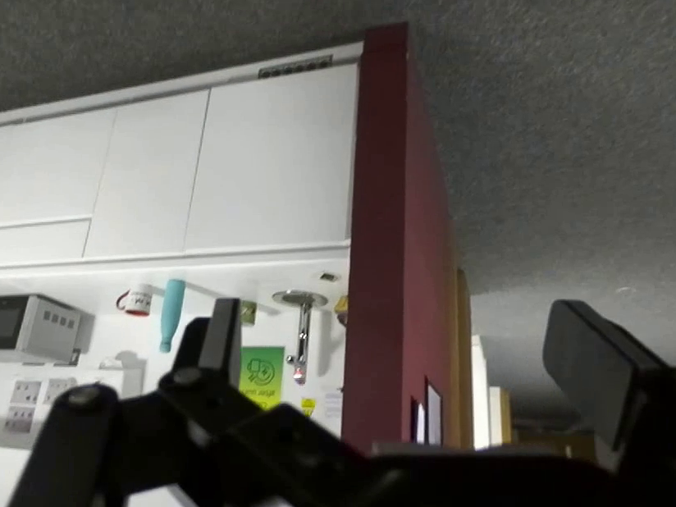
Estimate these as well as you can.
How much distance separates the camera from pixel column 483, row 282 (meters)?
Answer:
Depth: 4.57 meters.
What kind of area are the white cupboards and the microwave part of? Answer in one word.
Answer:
Kitchenette
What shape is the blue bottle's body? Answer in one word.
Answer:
Cylindrical
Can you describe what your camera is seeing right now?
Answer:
The view is upside down and shows white cabinets with a counter holding a mug, a blue bottle, a microwave and a tap, with a green sign behind. A maroon wall stands beside the counter, and grey carpet covers the floor. Dark gripper parts fill the lower part of the view.
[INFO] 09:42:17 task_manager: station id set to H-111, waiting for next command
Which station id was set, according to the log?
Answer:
H-111
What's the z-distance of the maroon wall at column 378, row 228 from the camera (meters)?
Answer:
Estimated at 1.75 meters.
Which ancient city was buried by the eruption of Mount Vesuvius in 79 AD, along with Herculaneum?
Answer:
Pompeii
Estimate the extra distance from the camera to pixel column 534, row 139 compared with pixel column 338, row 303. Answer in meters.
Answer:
It's 0.52 meters farther away.
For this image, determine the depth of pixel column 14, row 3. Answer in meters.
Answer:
Roughly 1.99 meters from the viewpoint.
